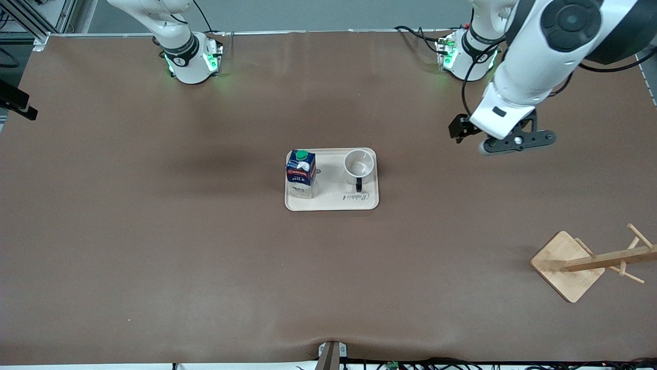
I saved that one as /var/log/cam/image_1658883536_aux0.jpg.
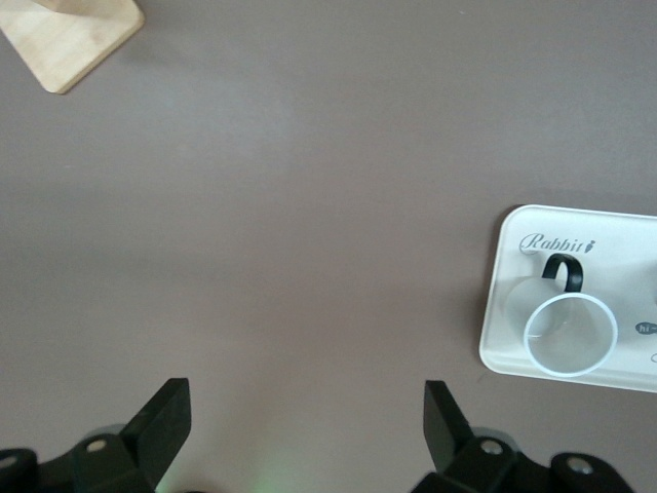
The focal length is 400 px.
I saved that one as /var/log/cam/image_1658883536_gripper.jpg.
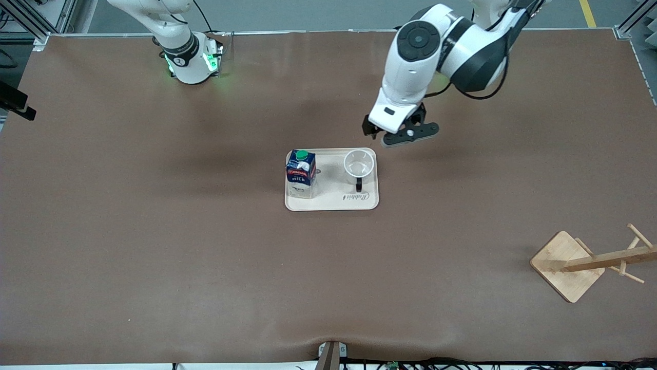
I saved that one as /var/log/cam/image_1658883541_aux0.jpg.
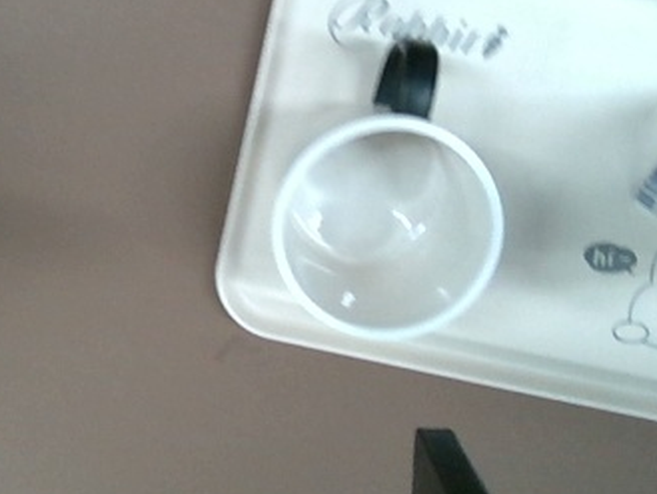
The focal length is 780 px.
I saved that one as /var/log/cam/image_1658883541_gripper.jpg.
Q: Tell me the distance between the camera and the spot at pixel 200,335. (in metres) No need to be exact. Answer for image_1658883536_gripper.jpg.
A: 0.56
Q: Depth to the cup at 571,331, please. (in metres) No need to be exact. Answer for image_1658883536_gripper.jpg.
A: 0.49
